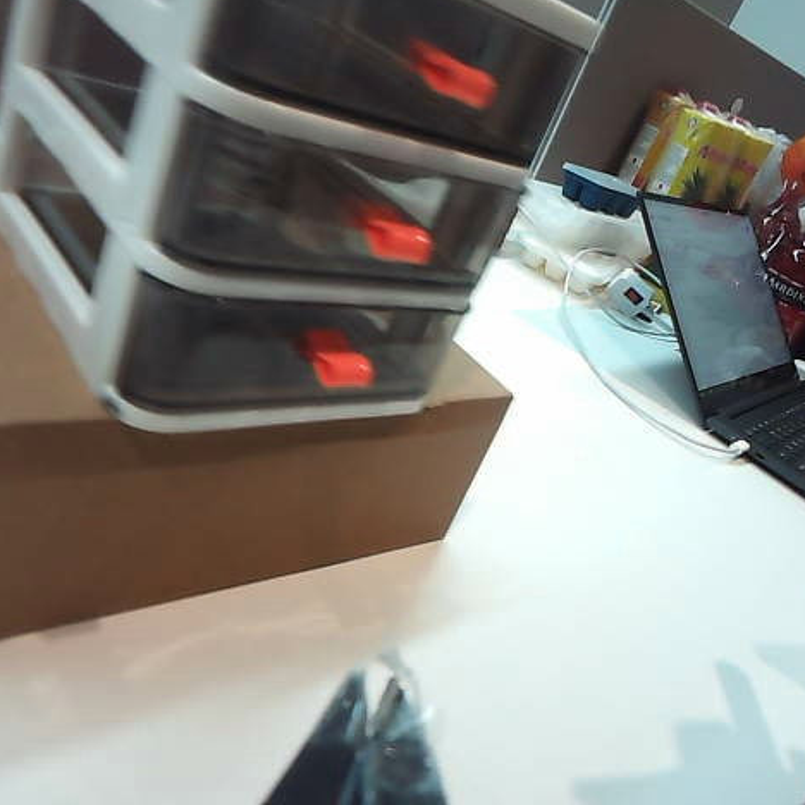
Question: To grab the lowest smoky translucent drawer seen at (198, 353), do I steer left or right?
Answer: left

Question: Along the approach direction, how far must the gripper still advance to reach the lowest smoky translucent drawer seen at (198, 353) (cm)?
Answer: 15 cm

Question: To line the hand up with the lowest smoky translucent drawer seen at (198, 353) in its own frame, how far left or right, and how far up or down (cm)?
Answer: left 7 cm, down 3 cm

